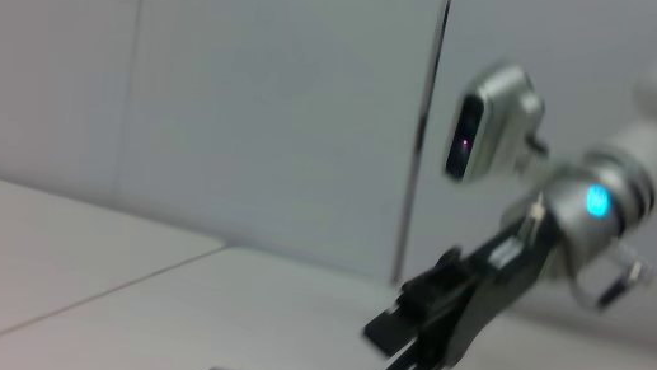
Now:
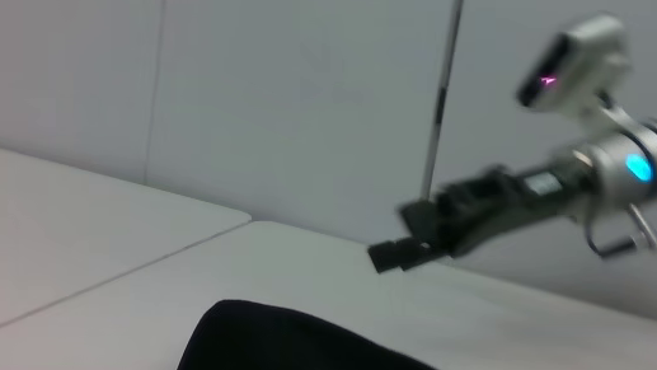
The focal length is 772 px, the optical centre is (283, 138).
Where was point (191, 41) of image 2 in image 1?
[166, 61]
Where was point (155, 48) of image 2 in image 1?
[129, 68]
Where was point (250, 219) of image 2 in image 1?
[224, 245]
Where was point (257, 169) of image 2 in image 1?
[231, 195]
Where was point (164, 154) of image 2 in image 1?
[135, 178]
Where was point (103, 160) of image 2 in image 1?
[71, 183]
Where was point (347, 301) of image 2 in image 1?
[321, 334]
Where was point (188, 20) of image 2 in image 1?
[164, 40]
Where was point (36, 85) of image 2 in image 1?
[4, 104]
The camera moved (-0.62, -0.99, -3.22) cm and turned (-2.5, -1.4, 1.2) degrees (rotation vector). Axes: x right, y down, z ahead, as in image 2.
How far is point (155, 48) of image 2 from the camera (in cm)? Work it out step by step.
Same point in image 1: (129, 68)
Lens distortion: small
Corrected for the turn = (129, 68) rotated by (2.5, 1.4, -1.2) degrees = (146, 37)
Disparity in y = 37 - 48 = -11 px
Pixels from centre = 37 - 138 = -101 px
Depth = (focal length · move down - pixels from centre · move ahead) / disparity = (772 · (-0.99) - (-101) · (-3.22)) / (-11) = (-764.28 - 325.22) / (-11) = -1089.5 / (-11) = 99.0 cm
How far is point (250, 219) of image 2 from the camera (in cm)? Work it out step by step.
Same point in image 1: (224, 245)
Lens distortion: small
Corrected for the turn = (224, 245) rotated by (2.5, 1.4, -1.2) degrees = (245, 212)
Disparity in y = 212 - 219 = -7 px, too small to triangulate
Depth ≈ 94.4 cm
